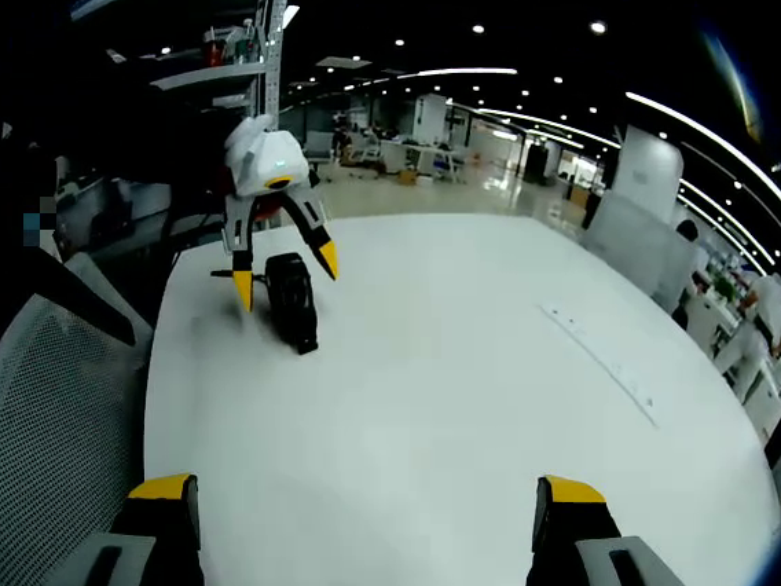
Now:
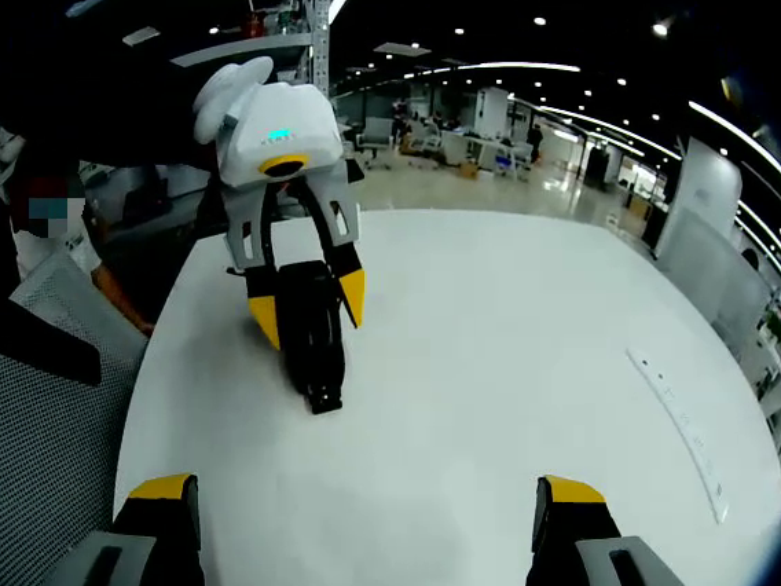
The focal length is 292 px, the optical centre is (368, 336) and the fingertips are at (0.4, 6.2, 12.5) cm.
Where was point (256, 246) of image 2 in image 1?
[243, 236]
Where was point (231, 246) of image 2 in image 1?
[226, 236]
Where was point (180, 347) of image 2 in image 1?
[183, 326]
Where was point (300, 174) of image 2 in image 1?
[286, 187]
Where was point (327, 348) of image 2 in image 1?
[305, 308]
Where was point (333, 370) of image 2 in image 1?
[310, 324]
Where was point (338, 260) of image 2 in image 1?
[315, 237]
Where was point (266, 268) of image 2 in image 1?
[247, 253]
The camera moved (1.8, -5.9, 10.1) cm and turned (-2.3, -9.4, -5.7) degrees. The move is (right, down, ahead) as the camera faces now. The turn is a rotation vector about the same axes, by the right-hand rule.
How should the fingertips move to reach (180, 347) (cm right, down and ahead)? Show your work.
In image 1: (183, 326)
Lens distortion: noticeable, but triangulation still works here
Without the rotation = (183, 326) rotated by (2.3, 9.4, 5.7) degrees = (246, 301)
Disparity in x = 246 - 180 = 66 px
Pixels from centre = 246 - 368 = -122 px
Depth = (focal length * move right - pixels from centre * move ahead) / disparity = (292 * 1.8 - (-122) * 10.1) / 66 = (525.6 - (-1232.2)) / 66 = 1757.8 / 66 = 26.6 cm
Right of the camera ≈ -20.0 cm
Down from the camera ≈ 1.2 cm
From the fingertips = (right, down, depth) - fingertips = (-20.0, 1.2, 26.6) - (0.4, 6.2, 12.5) = (-20.4, -5.0, 14.1) cm
Between the fingers? no
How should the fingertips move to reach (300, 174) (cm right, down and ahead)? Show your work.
In image 1: (286, 187)
Lens distortion: too large to triangulate
Depth by eye ≈ 16.9 cm
Right of the camera ≈ -4.5 cm
Down from the camera ≈ -10.8 cm
From the fingertips = (right, down, depth) - fingertips = (-4.5, -10.8, 16.9) - (0.4, 6.2, 12.5) = (-4.9, -17.0, 4.4) cm
Between the fingers? no
